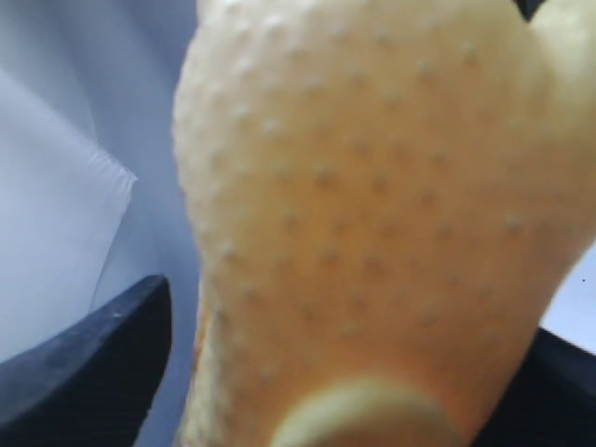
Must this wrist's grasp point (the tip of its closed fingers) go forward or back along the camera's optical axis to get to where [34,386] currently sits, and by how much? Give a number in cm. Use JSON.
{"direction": "back", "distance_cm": 5.4}

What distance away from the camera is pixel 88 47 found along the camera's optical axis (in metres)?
0.75

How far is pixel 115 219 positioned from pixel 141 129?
163 mm

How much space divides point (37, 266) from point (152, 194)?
20.8 cm

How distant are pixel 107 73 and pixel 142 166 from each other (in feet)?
0.53

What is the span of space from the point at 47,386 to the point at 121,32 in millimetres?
835

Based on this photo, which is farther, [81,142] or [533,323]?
[81,142]

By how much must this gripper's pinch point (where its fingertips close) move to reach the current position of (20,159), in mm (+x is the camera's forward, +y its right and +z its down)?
(532, -390, -92)

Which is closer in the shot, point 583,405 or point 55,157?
point 583,405

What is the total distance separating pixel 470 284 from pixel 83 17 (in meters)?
0.83

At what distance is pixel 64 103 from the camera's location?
0.70 m

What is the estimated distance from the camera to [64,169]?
0.69 m

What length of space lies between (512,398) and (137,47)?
2.800 feet

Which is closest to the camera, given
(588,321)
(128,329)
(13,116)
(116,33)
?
(128,329)

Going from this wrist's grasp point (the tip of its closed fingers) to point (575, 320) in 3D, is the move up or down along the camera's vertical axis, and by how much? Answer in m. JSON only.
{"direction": "down", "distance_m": 0.062}

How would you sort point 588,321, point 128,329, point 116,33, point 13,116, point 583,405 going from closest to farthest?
point 583,405 → point 128,329 → point 588,321 → point 13,116 → point 116,33

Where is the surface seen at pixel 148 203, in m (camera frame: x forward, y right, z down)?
(0.783, -0.252, 0.001)

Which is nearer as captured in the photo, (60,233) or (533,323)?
(533,323)

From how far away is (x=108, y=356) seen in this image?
3.29 inches

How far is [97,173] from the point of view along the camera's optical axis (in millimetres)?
721

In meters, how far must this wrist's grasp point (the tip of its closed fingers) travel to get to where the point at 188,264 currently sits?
0.74

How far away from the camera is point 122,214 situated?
0.74 metres

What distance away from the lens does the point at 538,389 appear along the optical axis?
7.2 cm

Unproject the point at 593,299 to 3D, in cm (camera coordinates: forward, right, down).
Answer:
(37.0, 23.8, 7.7)

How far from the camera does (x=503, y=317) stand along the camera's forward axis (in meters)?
0.07

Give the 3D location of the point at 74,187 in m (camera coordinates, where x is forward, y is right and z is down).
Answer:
(0.698, -0.334, -0.023)

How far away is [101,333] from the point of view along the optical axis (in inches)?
3.33
